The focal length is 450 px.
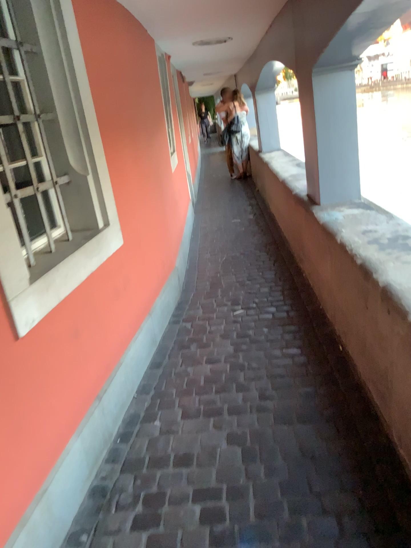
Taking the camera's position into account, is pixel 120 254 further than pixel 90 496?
Yes

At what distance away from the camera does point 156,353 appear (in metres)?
2.70

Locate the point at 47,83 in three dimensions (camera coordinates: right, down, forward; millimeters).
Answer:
(-690, -809, 1987)

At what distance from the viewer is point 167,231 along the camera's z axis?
11.6ft

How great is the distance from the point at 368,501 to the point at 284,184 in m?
3.54

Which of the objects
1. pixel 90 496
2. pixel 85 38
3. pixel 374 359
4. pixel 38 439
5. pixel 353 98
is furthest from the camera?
pixel 353 98

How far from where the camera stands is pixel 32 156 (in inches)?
74.2

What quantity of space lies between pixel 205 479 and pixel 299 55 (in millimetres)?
2505

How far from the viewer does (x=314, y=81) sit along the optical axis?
282 centimetres

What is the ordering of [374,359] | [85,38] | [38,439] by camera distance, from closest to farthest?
[38,439] < [374,359] < [85,38]

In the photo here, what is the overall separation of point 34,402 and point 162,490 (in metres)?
0.61

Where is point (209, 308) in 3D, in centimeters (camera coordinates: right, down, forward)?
(4, 29, 322)

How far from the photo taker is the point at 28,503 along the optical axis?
1.42 m

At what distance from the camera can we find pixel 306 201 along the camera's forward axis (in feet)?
11.4

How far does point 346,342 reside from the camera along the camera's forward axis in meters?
2.36

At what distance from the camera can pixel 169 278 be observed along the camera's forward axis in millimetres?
3447

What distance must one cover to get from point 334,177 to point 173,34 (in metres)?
1.88

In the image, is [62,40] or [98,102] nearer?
[62,40]

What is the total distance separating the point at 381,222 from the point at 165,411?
5.03 feet

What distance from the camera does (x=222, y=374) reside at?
2.40 m

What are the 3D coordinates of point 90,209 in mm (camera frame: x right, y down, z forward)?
(-549, -279, 2172)

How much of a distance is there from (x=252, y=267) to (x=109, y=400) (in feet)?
6.88

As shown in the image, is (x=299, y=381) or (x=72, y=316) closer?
(x=72, y=316)
